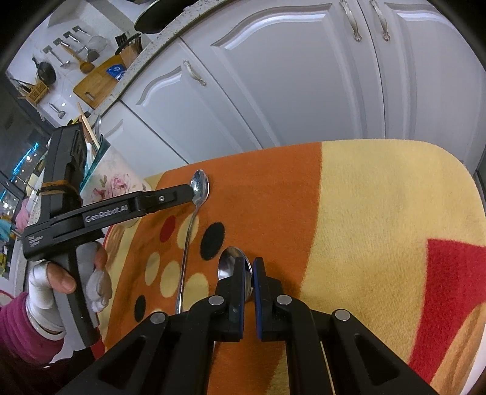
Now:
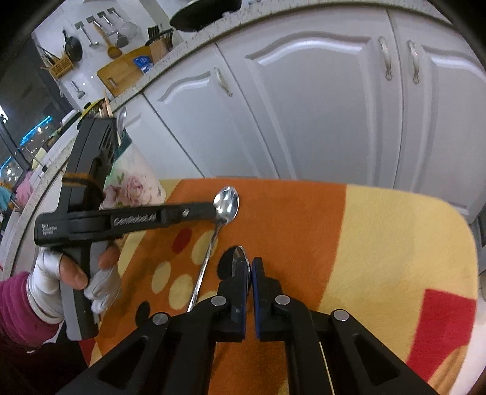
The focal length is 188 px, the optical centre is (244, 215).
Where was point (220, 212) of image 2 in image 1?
[198, 193]
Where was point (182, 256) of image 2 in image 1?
[169, 243]
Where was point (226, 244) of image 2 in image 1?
[206, 223]
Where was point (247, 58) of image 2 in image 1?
[213, 46]
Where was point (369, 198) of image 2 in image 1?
[346, 152]
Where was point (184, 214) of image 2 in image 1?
[160, 201]
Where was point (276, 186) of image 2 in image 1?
[250, 158]
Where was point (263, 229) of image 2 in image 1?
[240, 201]
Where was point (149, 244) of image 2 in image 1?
[139, 240]
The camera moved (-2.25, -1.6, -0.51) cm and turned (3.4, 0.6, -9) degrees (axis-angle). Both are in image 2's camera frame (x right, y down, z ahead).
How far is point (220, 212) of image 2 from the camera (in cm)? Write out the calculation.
Same point in image 1: (198, 193)
Lens distortion: small
With the camera's turn undone = (198, 193) rotated by (-3.4, -0.6, 9) degrees = (199, 197)
Shift in x = 199 - 220 = -21 px
Pixels from centre = 199 - 244 = -45 px
Depth = (focal length * move right - pixels from centre * move ahead) / shift = (188 * (-2.25) - (-45) * (-0.51)) / (-21) = (-423 - 22.95) / (-21) = -445.95 / (-21) = 21.2 cm
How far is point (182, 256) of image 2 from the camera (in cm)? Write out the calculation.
Same point in image 1: (169, 243)
Lens distortion: too large to triangulate
Depth ~ 20.3 cm
